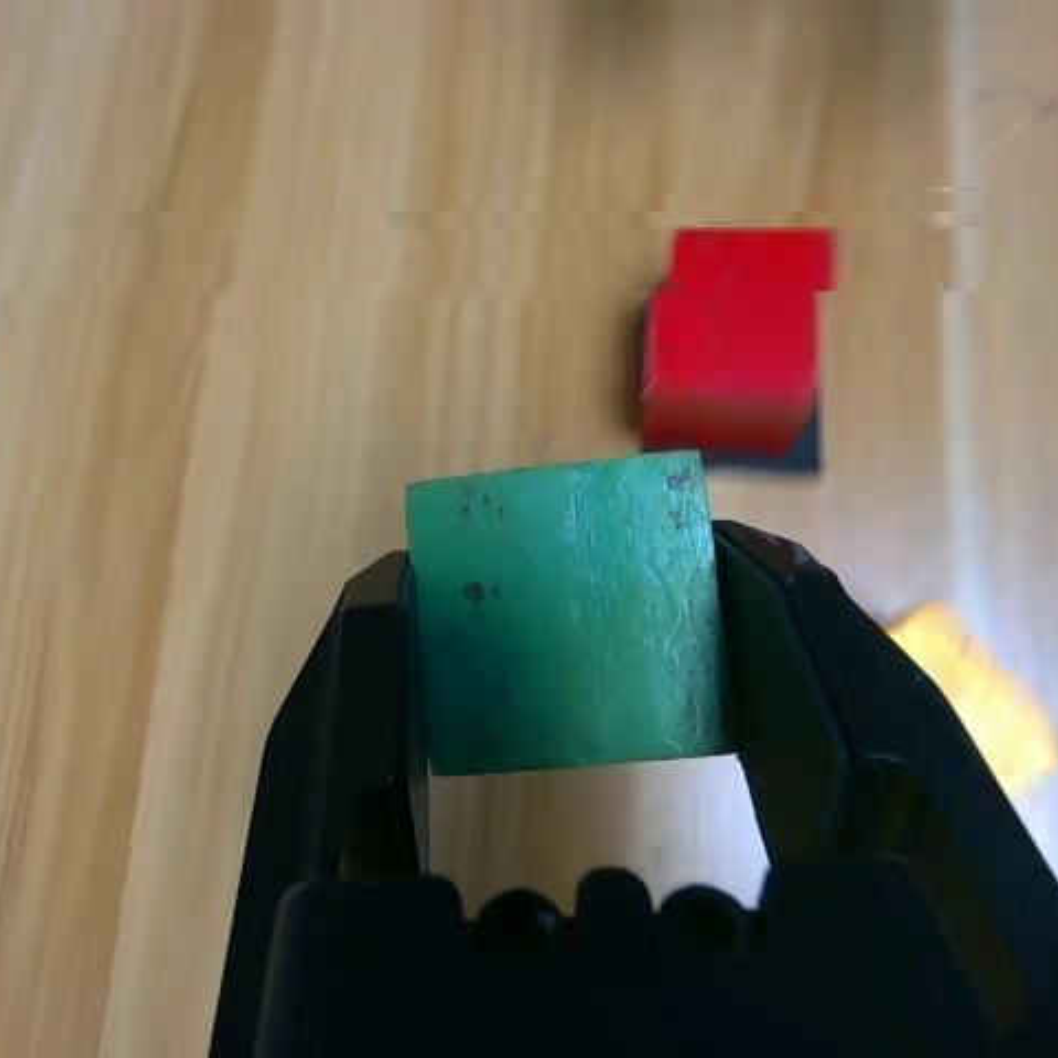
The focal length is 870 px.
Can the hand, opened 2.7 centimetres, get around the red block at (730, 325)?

Nope

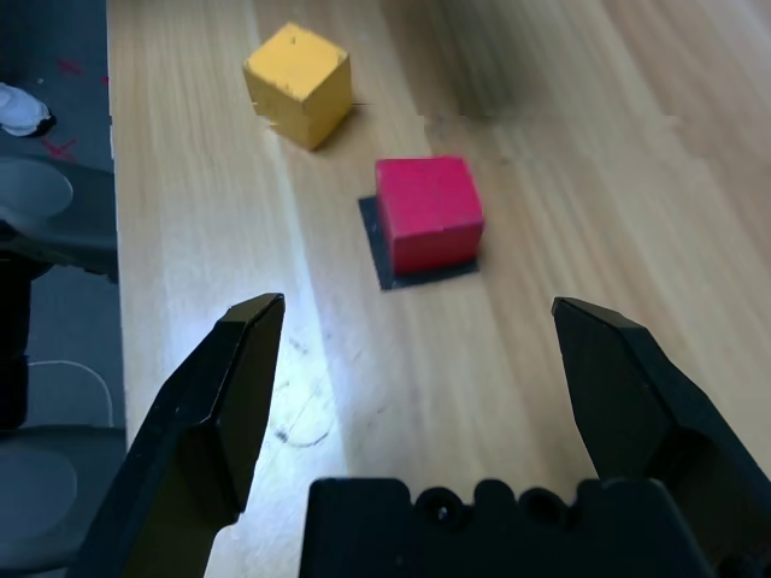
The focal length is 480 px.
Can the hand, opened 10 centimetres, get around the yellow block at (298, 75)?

Yep

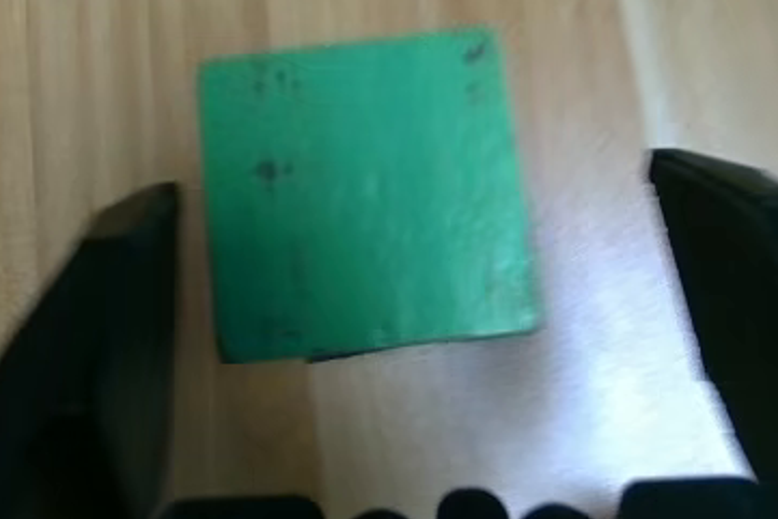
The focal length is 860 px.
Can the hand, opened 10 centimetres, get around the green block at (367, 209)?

Yep

